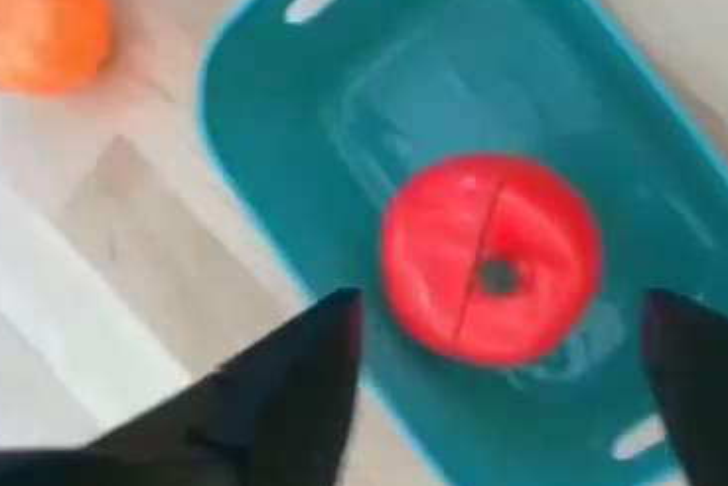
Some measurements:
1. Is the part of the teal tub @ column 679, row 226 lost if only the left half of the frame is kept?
Yes.
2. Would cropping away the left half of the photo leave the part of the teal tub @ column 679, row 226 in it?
Yes.
